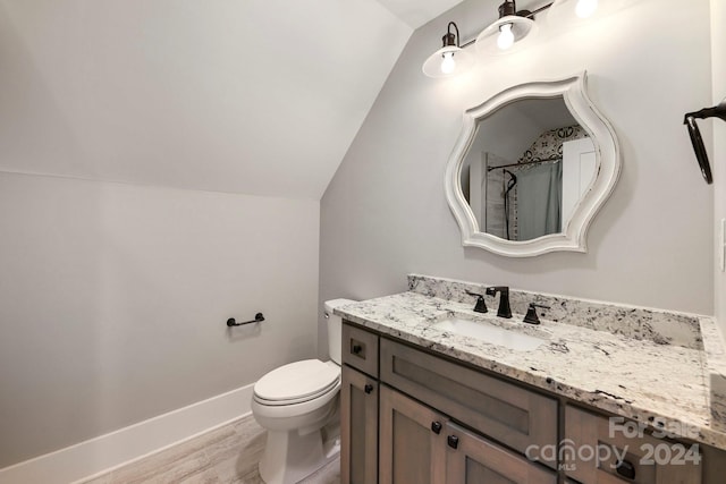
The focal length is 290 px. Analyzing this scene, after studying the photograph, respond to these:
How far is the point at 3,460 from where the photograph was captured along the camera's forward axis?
4.51 ft

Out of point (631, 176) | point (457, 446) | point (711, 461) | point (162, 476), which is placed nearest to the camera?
point (711, 461)

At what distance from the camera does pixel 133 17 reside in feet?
3.93

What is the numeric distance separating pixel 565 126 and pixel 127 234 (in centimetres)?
231

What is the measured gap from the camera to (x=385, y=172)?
1896 millimetres

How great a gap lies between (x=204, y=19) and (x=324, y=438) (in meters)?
2.35

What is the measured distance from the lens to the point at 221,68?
1.47 m

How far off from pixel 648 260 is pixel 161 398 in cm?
258

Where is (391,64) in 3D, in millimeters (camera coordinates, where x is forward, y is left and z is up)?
(1840, -186, 1146)

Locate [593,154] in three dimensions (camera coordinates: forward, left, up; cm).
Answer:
(111, -90, 34)

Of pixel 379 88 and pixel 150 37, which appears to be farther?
pixel 379 88

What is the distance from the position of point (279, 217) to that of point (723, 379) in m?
2.25

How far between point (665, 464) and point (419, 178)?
141 cm

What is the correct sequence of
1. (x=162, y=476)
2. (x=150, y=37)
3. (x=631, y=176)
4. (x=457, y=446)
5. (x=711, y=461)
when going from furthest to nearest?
1. (x=162, y=476)
2. (x=150, y=37)
3. (x=631, y=176)
4. (x=457, y=446)
5. (x=711, y=461)

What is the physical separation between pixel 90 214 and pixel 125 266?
330 millimetres

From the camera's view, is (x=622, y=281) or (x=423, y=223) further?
(x=423, y=223)

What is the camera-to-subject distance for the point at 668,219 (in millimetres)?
974

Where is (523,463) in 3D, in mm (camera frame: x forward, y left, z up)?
(744, -418, -575)

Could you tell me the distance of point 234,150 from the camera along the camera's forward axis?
5.98 ft

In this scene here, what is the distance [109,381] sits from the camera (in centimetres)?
163

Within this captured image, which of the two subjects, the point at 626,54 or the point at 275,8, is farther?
the point at 275,8

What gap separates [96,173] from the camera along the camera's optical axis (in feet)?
5.12

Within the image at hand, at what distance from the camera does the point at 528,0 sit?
1252mm
